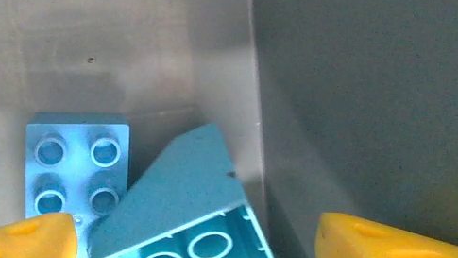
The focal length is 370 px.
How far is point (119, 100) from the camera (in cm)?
13.5
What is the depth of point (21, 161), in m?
0.13
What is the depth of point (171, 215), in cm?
10.7
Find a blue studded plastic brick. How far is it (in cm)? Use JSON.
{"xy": [182, 234], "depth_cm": 11.2}
